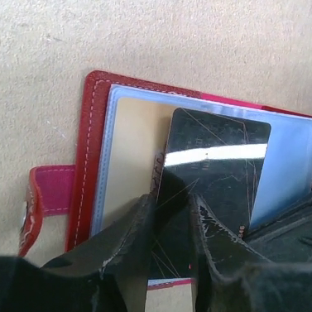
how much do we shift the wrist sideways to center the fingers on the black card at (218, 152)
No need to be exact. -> right by 1 in
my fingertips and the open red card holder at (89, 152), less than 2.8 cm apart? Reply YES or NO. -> NO
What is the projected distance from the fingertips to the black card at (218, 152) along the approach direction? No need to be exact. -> 1 in
